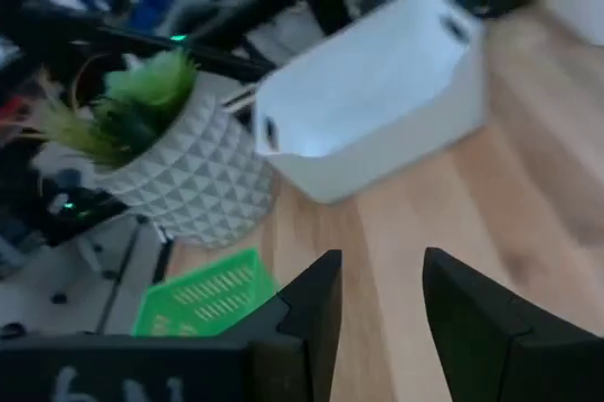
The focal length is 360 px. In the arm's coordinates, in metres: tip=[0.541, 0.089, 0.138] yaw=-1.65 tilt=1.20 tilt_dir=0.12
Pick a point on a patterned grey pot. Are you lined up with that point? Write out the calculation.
Patterned grey pot: pixel (183, 168)
Going straight down, the gripper lands at: (484, 399)
Error right in the image ≈ -0.195 m
Error up in the image ≈ 0.192 m
Image right, in the arm's axes = (cos(yaw), sin(yaw)) = (cos(-1.65), sin(-1.65)) = (-0.079, -0.997)
Image up, in the arm's axes = (-sin(yaw), cos(yaw)) = (0.997, -0.079)
Move = error right · image right + error up · image up = -0.195 · (-0.079, -0.997) + 0.192 · (0.997, -0.079) = (0.207, 0.179) m
Goal = tip + move = (0.541, 0.089) + (0.207, 0.179) = (0.748, 0.268) m
Length of the move = √(0.207² + 0.179²) = 0.274 m
Lined up (within 0.02 m)? 0.274 ≥ 0.02, so no
